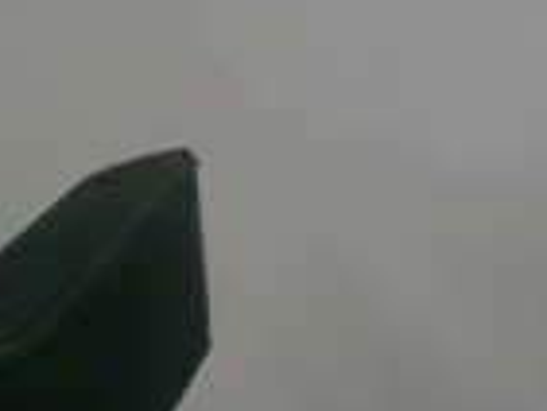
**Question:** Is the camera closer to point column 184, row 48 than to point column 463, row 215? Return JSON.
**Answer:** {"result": false}

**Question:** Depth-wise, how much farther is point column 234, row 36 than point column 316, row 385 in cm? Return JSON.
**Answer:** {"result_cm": 7.0}

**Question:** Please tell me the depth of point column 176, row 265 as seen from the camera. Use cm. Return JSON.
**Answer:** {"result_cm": 9.0}

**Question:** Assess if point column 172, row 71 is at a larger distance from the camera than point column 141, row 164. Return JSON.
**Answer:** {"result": true}

